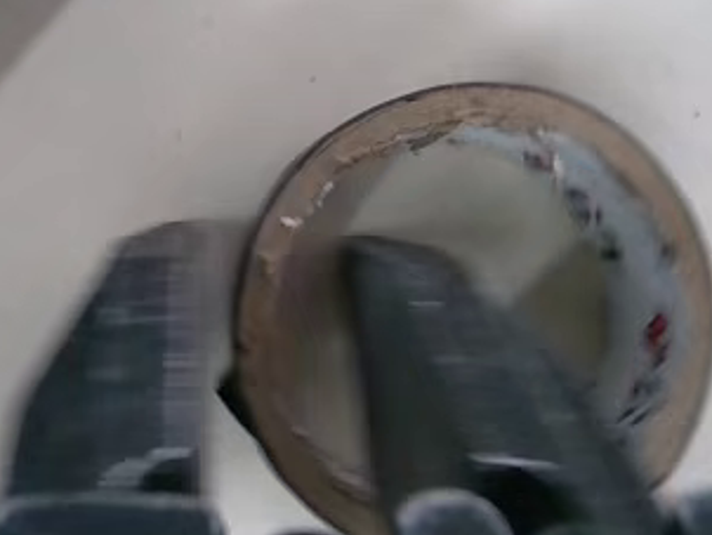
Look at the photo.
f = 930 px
Query: How far away does point (597, 114) sit from the point where this was shot?
Result: 4.0 inches
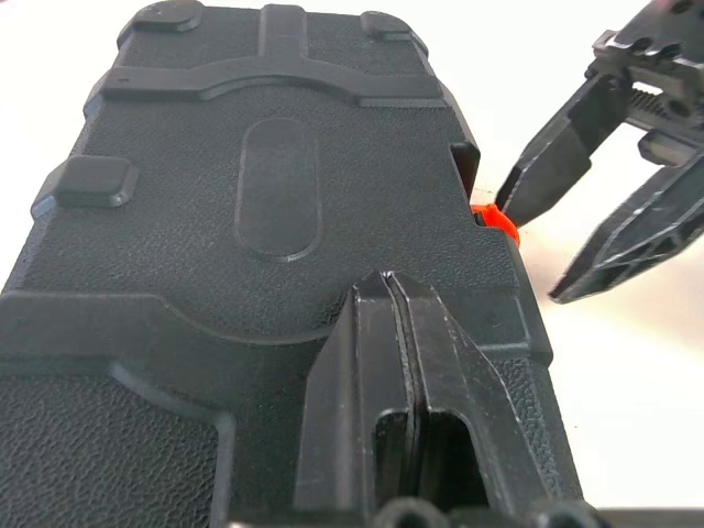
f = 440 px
Query: How far away does point (204, 44) sit from the point where this was shot?
Result: 6.6 inches
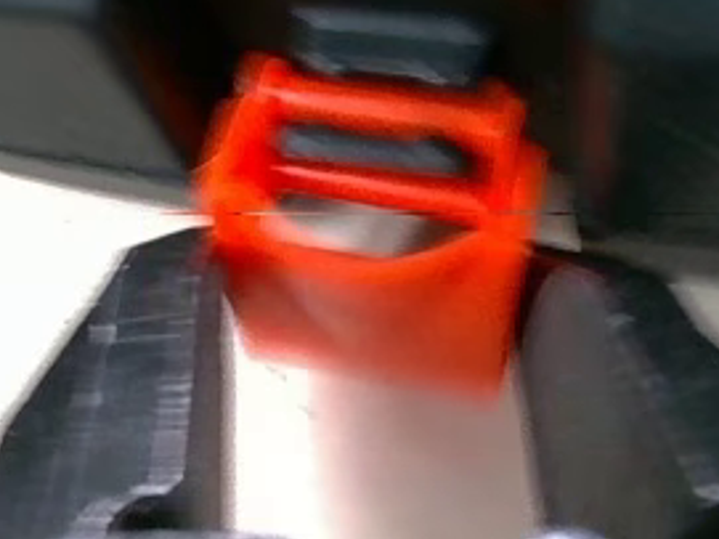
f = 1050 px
Query: How far away does point (237, 43) sit from the point where this was shot?
Result: 3.3 inches
